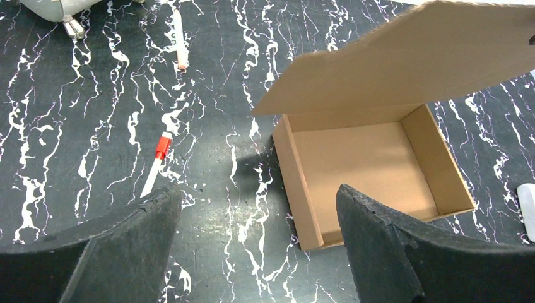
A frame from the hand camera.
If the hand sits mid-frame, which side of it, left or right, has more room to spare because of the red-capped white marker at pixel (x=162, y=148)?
Right
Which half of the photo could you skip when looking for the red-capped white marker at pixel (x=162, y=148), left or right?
Right
